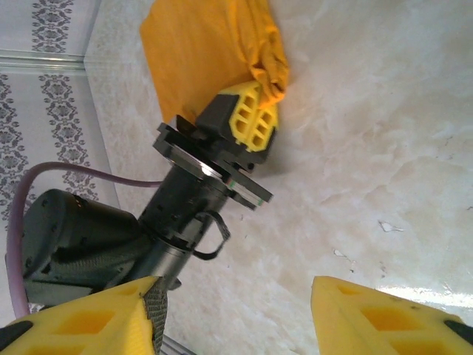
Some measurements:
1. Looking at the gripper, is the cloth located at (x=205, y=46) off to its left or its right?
left
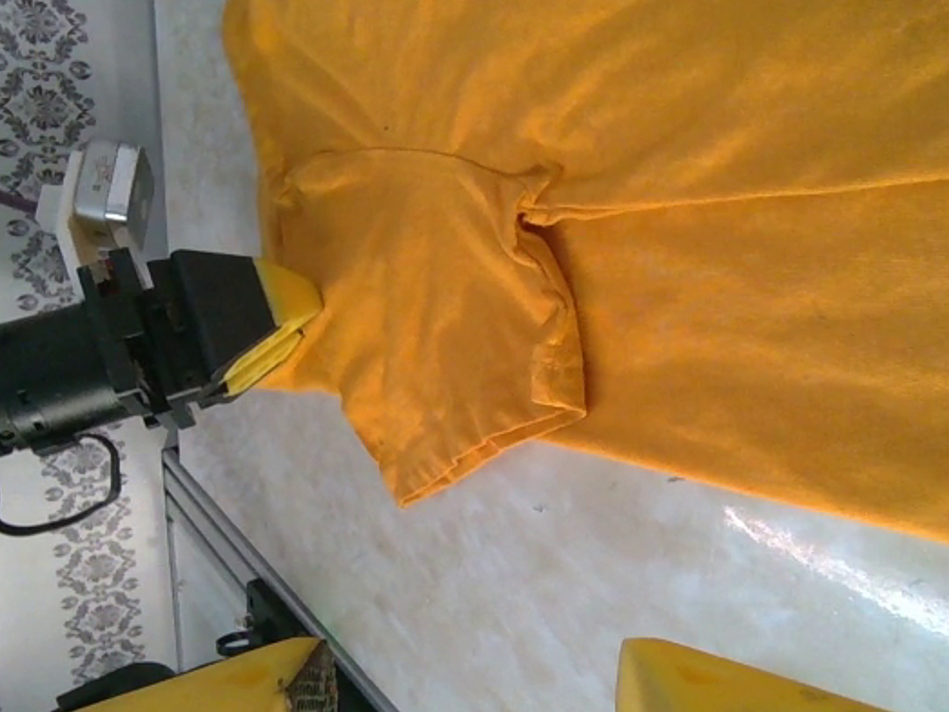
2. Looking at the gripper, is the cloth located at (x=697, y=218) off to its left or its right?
right
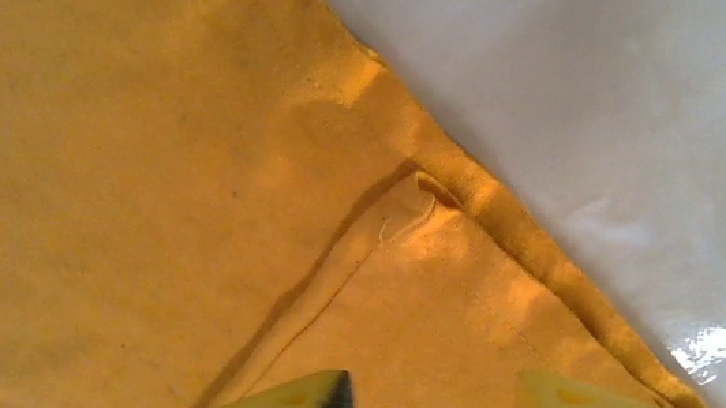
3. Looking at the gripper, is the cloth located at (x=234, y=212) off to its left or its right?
left
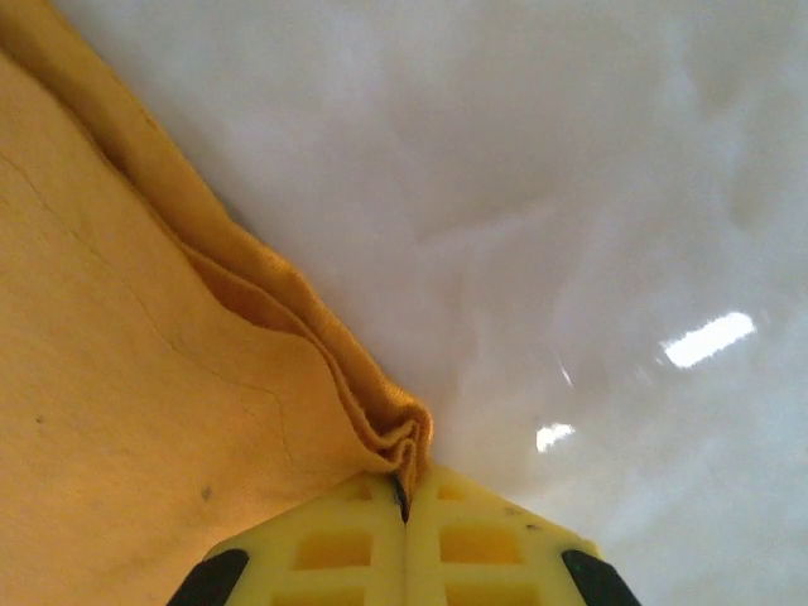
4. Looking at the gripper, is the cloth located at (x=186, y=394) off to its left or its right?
left
